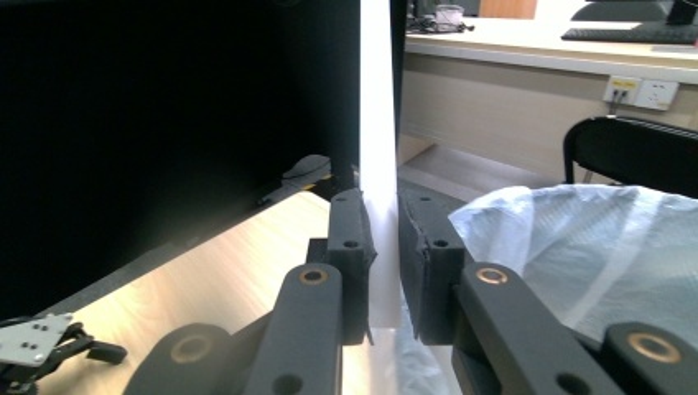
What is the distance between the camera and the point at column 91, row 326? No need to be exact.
About 51 cm.
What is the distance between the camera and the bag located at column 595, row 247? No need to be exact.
About 23 cm.
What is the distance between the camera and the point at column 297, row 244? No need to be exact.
About 63 cm.
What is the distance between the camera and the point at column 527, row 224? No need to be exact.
About 22 cm.
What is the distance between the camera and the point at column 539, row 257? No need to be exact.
About 24 cm.
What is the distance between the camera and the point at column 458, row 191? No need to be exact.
About 192 cm.
